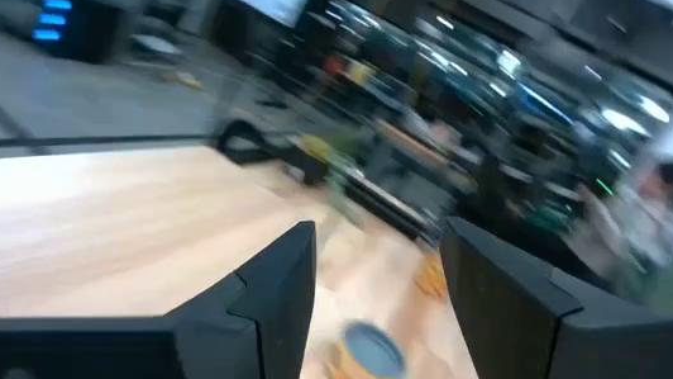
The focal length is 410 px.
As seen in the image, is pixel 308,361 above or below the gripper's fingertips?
In the image, pixel 308,361 is below the gripper's fingertips.

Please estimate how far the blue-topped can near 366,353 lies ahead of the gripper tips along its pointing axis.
Approx. 184 mm.

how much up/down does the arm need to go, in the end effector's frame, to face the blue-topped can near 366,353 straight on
Shift 221 mm down to line up.

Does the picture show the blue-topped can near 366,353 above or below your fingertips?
In the picture, the blue-topped can near 366,353 is below the fingertips.

